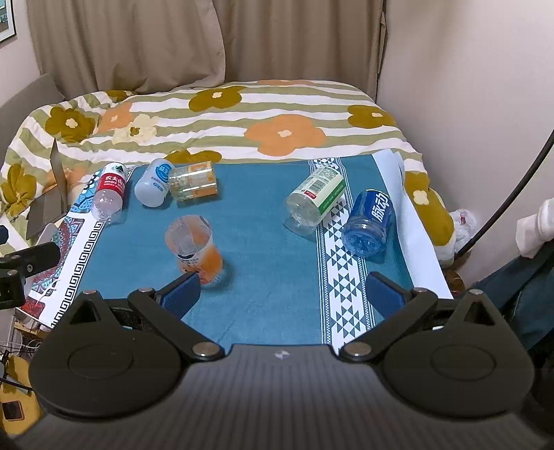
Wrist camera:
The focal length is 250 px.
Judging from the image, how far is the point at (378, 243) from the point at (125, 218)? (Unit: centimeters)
about 41.8 cm
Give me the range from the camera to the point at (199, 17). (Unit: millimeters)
about 946 mm
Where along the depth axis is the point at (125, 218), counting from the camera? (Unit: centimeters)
about 40.8 cm
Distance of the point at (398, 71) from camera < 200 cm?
yes
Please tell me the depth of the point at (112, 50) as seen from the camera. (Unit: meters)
about 1.064 m
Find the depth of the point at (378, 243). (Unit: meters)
about 0.320 m
